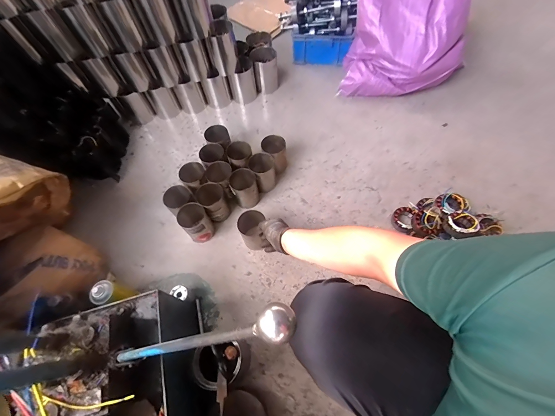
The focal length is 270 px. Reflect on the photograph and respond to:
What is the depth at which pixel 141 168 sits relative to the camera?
1140 millimetres

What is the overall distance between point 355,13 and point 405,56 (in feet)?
0.922

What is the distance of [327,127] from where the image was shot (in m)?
1.132

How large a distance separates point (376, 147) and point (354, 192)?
0.219 metres

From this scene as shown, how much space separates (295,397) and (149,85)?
4.078 ft

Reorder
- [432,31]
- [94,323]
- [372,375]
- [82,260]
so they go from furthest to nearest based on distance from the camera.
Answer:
1. [432,31]
2. [82,260]
3. [94,323]
4. [372,375]

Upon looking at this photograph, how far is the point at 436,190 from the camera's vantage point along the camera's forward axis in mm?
997

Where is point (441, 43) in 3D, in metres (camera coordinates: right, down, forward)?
(0.633, -0.636, 1.038)

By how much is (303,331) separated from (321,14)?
1.348 meters

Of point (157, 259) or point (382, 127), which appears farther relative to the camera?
point (382, 127)

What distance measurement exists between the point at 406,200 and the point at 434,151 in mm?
254

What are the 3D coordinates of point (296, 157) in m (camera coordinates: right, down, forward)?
(0.079, -0.205, 1.092)

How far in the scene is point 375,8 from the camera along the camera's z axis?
1018 millimetres

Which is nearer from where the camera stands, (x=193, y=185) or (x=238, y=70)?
(x=193, y=185)

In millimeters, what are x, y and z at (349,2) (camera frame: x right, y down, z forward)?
(305, -865, 1130)

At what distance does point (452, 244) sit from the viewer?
1.067 feet

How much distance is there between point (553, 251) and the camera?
0.210 m

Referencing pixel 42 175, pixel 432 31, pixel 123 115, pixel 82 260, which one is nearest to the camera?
pixel 42 175

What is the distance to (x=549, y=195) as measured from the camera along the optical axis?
949 millimetres

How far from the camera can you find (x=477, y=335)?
0.772 feet

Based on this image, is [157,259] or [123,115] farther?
[123,115]

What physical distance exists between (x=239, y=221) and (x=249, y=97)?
723 millimetres

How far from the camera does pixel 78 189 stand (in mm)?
1066
